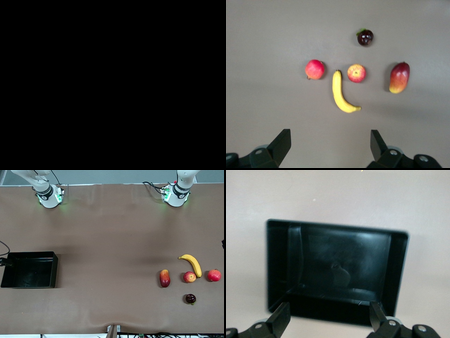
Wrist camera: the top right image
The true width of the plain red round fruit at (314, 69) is 8 cm.
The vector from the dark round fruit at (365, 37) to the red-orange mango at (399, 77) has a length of 19 cm.
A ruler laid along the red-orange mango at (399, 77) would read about 12 cm.
